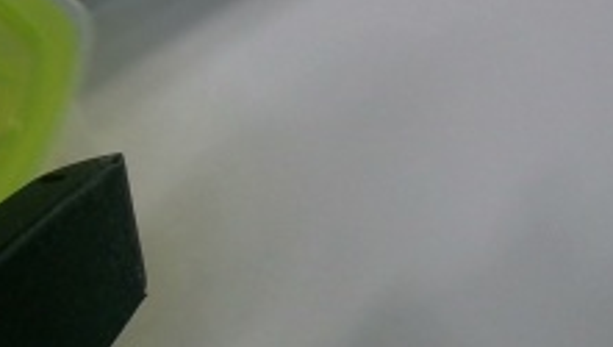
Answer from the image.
Q: Which is further into the scene, the surface at x=95, y=295 or the surface at x=42, y=106?
A: the surface at x=42, y=106
Q: Given the surface at x=112, y=9 and the surface at x=300, y=278, return the one farther from the camera.
A: the surface at x=112, y=9
Q: Tell me the distance from the viewpoint to the surface at x=403, y=184.
A: 0.166m
Q: Distance from camera to the surface at x=389, y=242: does it exceed 0.08m?
A: yes
Q: Could you check if the surface at x=256, y=181 is closer to the camera than 0.1m?
A: no
Q: how far between the surface at x=403, y=184 and the surface at x=112, y=9
A: 0.123m
Q: Work out how far the surface at x=256, y=181 is from the surface at x=300, y=278.
A: 0.033m
